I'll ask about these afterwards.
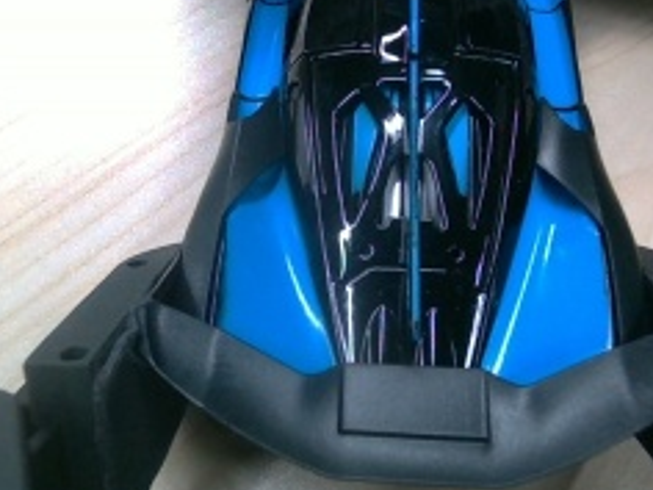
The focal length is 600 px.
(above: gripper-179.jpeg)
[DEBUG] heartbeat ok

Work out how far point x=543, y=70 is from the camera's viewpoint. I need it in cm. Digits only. 10.3
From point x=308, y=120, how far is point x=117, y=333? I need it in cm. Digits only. 3.8
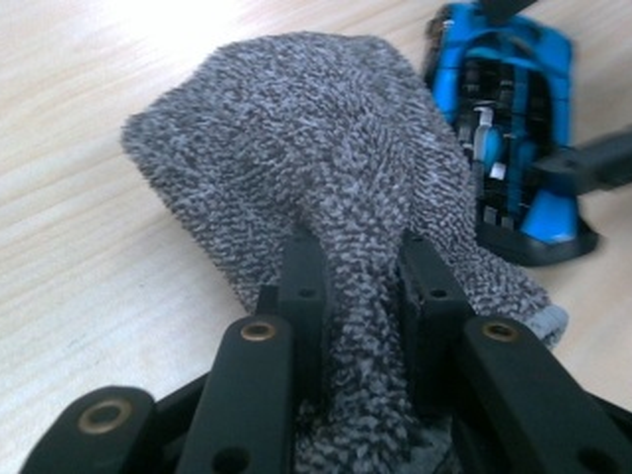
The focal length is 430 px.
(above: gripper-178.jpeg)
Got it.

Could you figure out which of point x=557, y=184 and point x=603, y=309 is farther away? point x=603, y=309
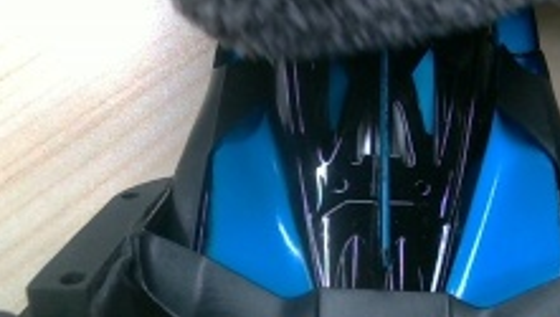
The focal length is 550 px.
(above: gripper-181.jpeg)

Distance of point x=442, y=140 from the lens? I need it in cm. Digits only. 7.6
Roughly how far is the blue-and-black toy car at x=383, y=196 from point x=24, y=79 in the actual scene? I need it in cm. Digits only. 10.3
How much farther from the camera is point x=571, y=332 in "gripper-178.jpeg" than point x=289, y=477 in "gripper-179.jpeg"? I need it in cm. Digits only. 7.7
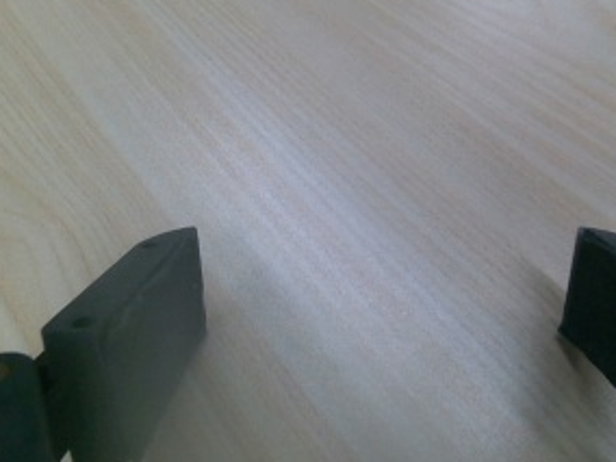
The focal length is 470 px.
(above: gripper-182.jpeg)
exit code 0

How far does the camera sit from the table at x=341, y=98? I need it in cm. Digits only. 13.4
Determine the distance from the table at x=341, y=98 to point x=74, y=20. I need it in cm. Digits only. 9.4
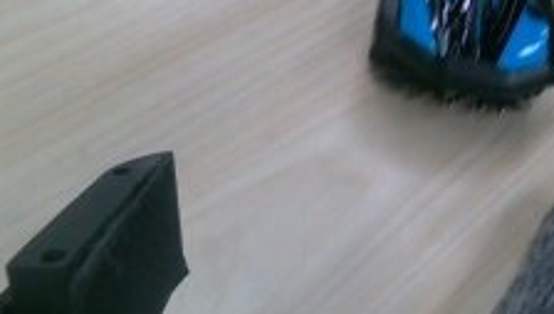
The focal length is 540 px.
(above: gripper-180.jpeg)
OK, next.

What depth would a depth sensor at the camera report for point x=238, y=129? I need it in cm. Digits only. 19.3
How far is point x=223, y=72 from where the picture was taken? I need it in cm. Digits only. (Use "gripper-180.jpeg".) 20.3
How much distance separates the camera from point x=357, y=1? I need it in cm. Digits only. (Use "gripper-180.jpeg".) 21.9
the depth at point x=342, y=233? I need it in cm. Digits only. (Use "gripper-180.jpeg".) 17.6
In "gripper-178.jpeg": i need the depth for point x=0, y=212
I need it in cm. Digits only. 16.4
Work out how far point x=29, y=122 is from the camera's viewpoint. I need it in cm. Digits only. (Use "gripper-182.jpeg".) 13.7
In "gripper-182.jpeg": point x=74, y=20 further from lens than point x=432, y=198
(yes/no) yes
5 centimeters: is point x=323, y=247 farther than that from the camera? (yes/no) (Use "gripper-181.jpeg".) yes
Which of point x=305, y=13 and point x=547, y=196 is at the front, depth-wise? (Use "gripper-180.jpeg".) point x=547, y=196
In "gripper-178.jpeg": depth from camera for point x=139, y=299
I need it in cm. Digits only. 15.8
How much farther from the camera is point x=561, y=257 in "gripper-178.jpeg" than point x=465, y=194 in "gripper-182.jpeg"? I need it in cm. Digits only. 3.2
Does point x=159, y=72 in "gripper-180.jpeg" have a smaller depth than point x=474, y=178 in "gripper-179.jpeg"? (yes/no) no
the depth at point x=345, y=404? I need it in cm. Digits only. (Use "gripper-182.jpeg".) 9.5
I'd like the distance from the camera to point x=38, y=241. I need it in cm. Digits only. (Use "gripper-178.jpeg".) 16.1
